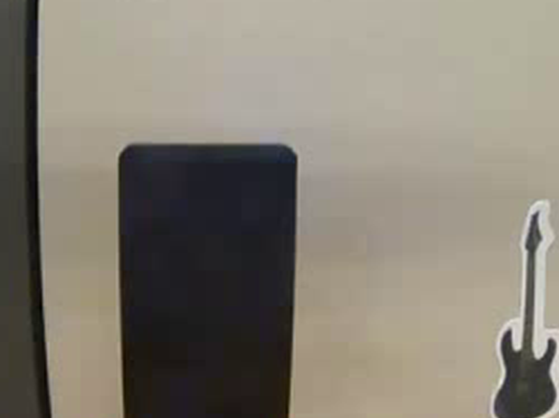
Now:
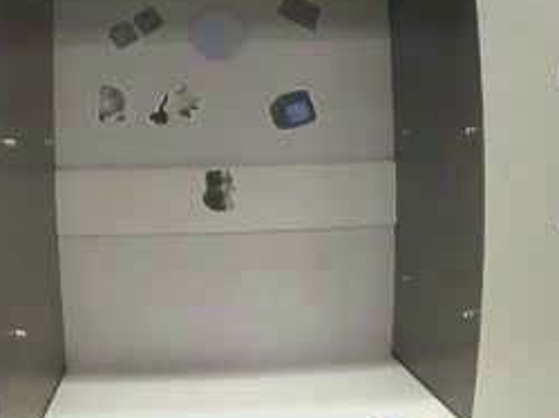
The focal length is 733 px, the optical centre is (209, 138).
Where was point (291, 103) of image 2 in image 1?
hidden
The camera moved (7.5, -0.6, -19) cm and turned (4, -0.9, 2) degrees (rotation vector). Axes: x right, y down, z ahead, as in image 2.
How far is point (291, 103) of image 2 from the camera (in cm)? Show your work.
Match in image 1: hidden, so can't triangulate
Depth by eye ~ 71.2 cm
